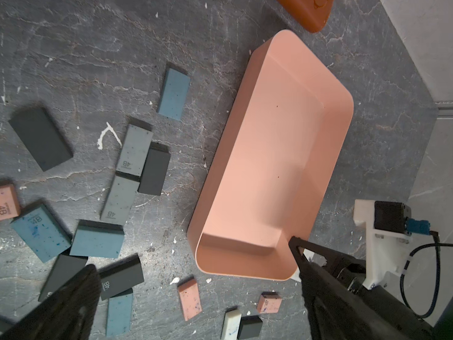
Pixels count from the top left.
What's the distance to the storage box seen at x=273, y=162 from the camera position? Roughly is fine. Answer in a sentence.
The estimated depth of the storage box seen at x=273, y=162 from the camera is 0.30m.
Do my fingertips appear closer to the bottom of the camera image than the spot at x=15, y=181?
Yes.
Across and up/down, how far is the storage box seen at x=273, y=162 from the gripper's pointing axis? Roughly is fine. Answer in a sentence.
The sideways and vertical offset from the gripper's axis to the storage box seen at x=273, y=162 is 0.11m to the right and 0.05m down.
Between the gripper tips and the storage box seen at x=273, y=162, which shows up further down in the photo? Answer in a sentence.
In the photo, the gripper tips appear further down.
